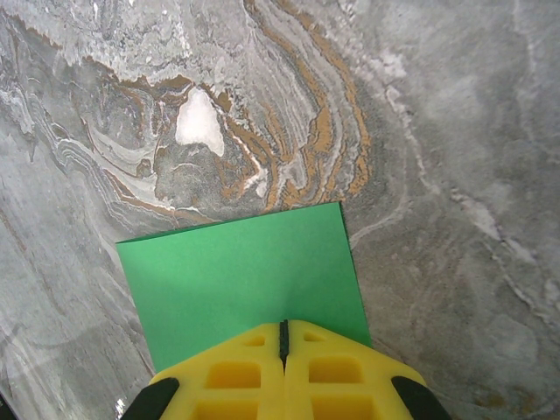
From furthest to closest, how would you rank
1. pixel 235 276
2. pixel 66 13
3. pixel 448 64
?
pixel 66 13, pixel 235 276, pixel 448 64

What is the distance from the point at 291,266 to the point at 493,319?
0.046 meters

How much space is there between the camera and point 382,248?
7.5 centimetres

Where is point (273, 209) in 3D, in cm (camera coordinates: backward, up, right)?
(-9.1, 0.0, -0.2)

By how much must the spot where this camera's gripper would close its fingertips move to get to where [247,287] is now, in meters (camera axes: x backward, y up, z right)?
(-0.006, 0.013, -0.011)

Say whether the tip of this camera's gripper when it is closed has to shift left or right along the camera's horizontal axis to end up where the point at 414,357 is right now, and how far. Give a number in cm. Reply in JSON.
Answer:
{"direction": "right", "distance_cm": 2.9}

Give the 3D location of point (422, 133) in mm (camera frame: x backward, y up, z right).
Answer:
(-66, 15, 27)

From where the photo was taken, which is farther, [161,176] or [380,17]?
[161,176]

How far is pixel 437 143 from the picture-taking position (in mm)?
64

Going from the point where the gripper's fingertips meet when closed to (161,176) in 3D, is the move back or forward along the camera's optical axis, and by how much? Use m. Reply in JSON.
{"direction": "forward", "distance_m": 0.023}

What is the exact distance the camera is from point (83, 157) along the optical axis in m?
0.147

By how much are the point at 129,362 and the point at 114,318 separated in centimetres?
2.2

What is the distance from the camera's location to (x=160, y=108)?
0.110m

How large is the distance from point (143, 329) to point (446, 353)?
4.56 inches

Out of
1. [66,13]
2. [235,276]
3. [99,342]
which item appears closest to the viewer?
[235,276]

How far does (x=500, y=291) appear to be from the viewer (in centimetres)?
6.3

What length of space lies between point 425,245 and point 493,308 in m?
0.017

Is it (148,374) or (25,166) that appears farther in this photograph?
(25,166)

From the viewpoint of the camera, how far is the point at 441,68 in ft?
0.202

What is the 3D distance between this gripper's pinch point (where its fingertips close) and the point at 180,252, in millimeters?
47

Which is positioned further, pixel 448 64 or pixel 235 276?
pixel 235 276

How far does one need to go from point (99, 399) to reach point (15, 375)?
0.553ft

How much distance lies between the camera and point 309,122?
0.261 ft

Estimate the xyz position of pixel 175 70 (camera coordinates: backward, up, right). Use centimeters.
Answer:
(-10.2, 4.2, -3.2)

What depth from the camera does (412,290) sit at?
0.239 ft

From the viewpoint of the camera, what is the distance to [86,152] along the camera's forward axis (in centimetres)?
14.4

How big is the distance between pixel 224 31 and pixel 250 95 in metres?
0.019
